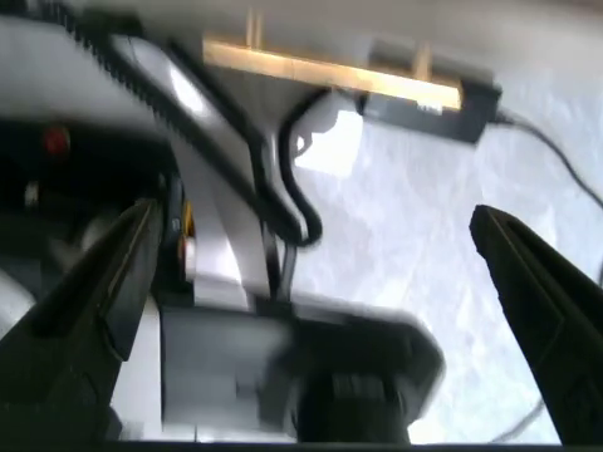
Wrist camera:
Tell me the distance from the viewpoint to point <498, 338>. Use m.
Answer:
approximately 0.906m
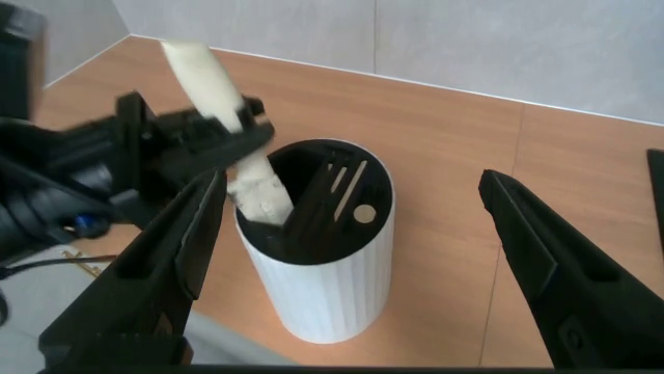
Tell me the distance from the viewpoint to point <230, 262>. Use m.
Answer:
approximately 0.507m
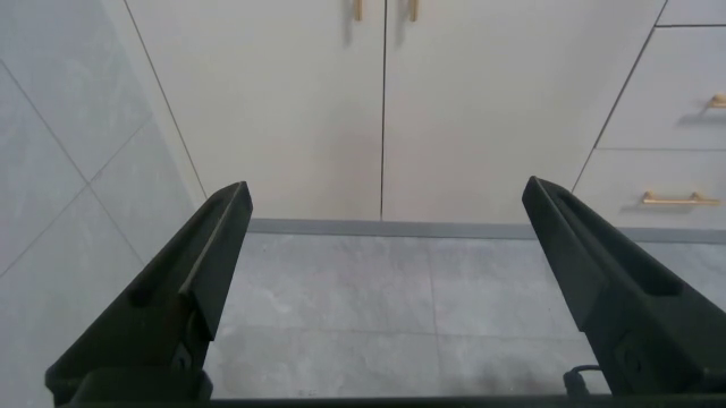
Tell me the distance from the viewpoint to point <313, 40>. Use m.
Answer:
approximately 0.585m
